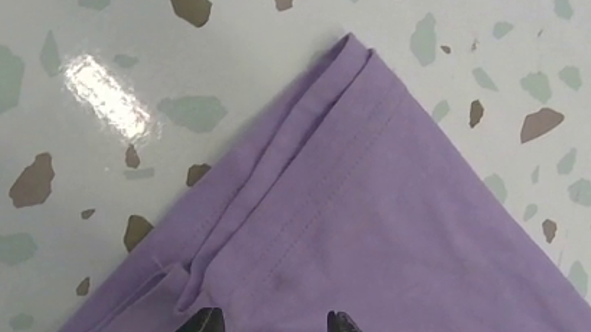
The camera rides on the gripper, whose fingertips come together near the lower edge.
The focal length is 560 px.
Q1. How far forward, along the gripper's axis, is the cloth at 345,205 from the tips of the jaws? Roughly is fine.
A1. 8 centimeters

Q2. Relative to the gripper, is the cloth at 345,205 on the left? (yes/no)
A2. No

